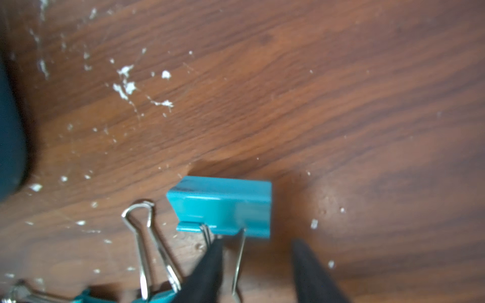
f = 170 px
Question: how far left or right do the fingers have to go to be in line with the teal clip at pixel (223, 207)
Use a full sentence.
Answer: The arm's lateral step to align the jaws with the teal clip at pixel (223, 207) is 17 mm to the left.

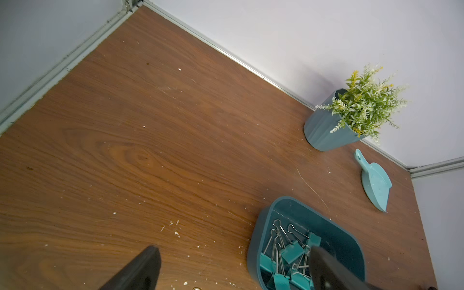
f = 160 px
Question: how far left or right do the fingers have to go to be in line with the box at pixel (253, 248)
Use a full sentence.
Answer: The arm's lateral step to align the jaws with the box at pixel (253, 248) is 39 mm to the right.

